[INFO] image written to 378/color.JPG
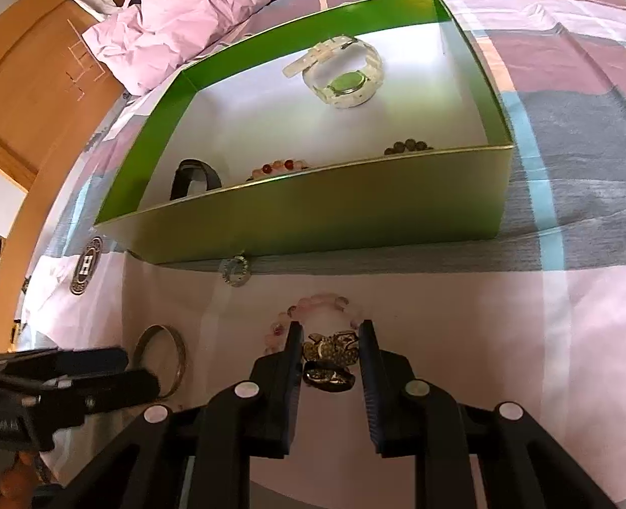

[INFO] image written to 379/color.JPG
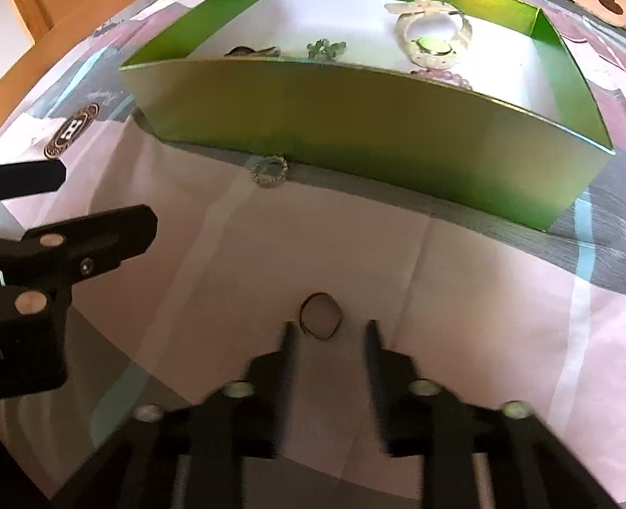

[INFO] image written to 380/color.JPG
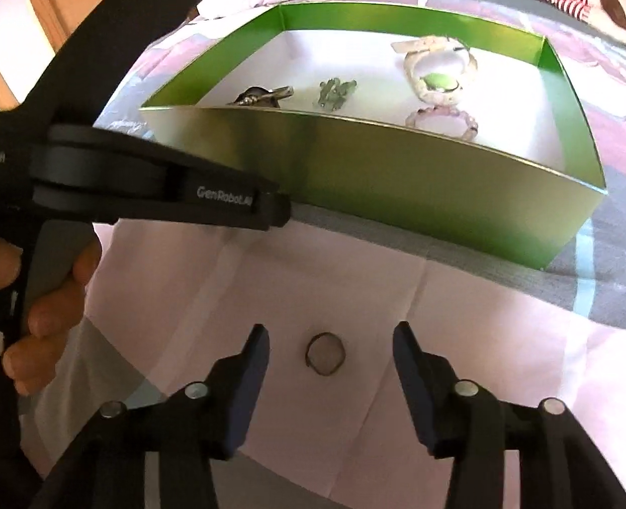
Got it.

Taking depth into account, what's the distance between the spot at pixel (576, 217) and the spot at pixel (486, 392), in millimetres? 96 millimetres.
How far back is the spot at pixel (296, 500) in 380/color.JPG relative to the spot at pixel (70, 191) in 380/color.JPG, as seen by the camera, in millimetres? 54 millimetres.
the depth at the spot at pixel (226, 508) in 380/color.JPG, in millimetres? 113 millimetres.
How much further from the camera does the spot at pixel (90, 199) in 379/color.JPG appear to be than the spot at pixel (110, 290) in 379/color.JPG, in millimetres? 33 millimetres.
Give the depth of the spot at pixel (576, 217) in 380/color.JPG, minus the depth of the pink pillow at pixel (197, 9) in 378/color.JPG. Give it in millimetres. -355 millimetres.
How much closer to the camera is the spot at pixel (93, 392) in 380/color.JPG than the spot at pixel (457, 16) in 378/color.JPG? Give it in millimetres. 106 millimetres.
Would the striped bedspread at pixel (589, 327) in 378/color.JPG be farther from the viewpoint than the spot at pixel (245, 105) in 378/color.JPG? No.
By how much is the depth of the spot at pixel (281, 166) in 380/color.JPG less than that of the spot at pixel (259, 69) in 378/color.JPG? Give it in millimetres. 106 millimetres.
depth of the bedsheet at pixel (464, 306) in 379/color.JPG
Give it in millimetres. 134 millimetres.
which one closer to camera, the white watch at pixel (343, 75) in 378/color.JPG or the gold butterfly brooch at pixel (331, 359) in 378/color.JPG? The gold butterfly brooch.
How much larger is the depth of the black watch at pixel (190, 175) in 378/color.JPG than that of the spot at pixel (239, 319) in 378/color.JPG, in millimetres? 71 millimetres.
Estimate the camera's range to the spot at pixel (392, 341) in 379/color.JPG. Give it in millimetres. 132 millimetres.
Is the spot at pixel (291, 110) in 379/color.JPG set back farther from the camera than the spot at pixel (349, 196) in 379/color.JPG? No.
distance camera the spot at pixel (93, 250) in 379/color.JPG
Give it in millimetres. 76 millimetres.
